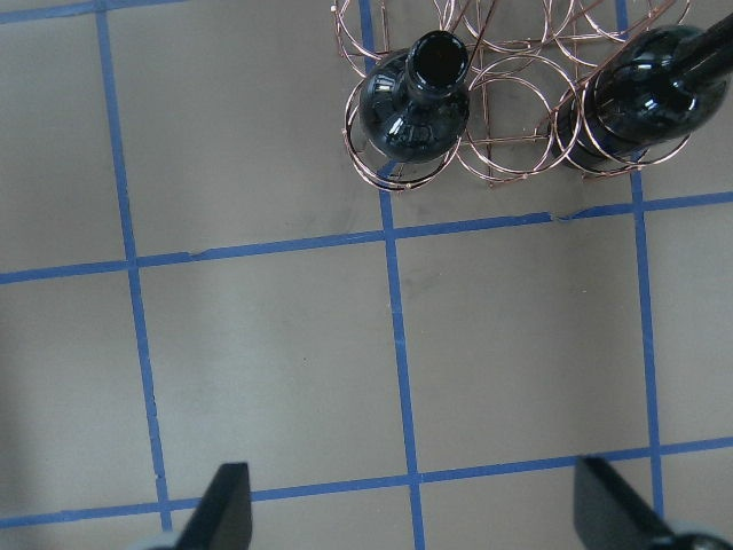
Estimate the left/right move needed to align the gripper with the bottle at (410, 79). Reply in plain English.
Probably 0.8cm right.
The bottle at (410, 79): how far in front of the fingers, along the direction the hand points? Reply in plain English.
Close to 10.8cm.
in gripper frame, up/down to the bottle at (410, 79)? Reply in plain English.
Move 13.9cm up.
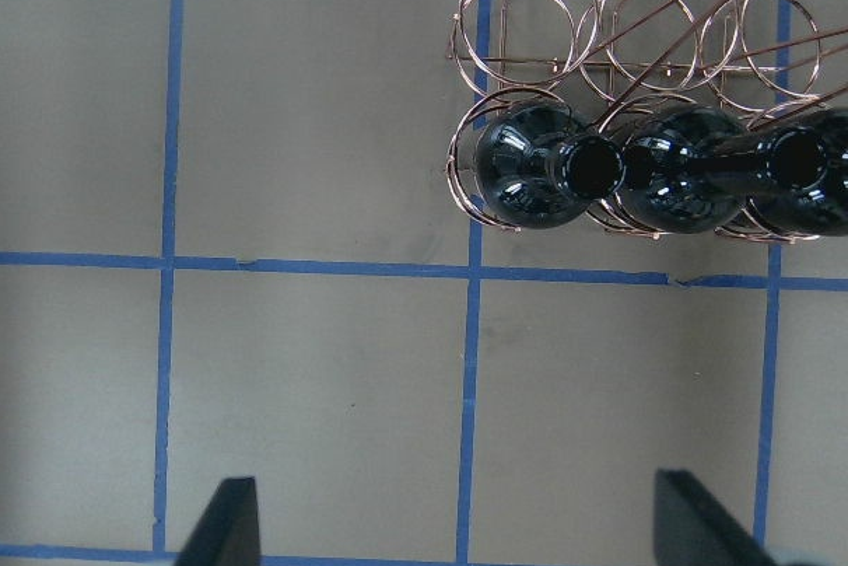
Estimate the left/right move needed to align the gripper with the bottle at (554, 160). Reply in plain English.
Probably 5.1cm right.
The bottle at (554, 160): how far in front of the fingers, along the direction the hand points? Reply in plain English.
Close to 12.3cm.
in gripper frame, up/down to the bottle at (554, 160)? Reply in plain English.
Move 8.1cm up.
